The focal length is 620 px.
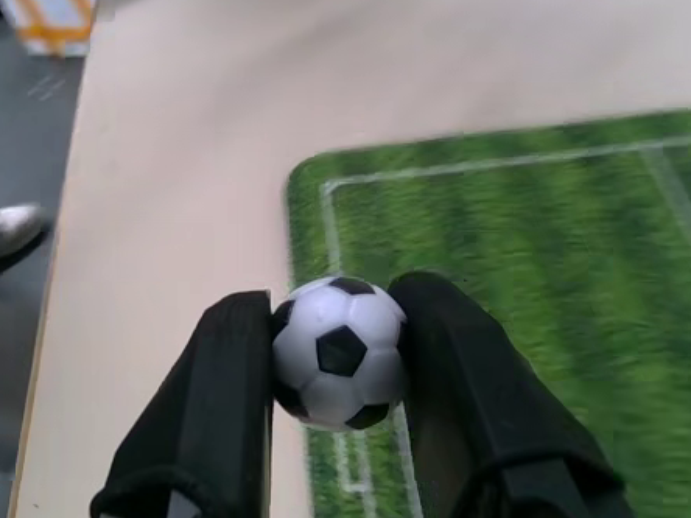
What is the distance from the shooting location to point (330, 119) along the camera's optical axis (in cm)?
22.4

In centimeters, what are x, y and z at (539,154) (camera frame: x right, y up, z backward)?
(6.4, 3.5, -20.7)

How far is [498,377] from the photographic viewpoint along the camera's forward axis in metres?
0.070

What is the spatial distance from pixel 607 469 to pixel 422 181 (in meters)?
0.149

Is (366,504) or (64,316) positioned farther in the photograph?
(64,316)

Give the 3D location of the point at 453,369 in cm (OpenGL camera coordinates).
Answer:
(1.2, -1.3, -7.2)

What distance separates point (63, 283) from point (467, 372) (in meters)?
0.159

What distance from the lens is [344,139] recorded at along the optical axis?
0.218 metres

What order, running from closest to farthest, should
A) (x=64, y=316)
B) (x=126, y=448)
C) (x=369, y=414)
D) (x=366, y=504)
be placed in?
1. (x=126, y=448)
2. (x=369, y=414)
3. (x=366, y=504)
4. (x=64, y=316)

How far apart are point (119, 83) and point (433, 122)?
0.126m

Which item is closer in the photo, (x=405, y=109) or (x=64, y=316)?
(x=64, y=316)

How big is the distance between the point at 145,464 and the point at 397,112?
0.597 feet

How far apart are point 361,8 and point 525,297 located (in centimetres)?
14.7

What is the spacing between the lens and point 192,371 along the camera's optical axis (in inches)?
2.84

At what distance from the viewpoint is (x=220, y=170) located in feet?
0.700

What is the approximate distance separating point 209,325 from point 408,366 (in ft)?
0.093

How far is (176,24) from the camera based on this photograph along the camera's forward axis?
0.262 meters

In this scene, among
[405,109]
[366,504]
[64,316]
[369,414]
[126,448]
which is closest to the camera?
[126,448]

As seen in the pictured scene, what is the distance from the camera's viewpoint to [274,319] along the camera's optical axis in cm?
8.9

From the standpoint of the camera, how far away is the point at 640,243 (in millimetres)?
186

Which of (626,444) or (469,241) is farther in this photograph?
(469,241)

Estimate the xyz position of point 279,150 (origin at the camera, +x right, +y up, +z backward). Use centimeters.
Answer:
(-2.4, 3.9, -21.7)

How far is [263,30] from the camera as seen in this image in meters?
0.255
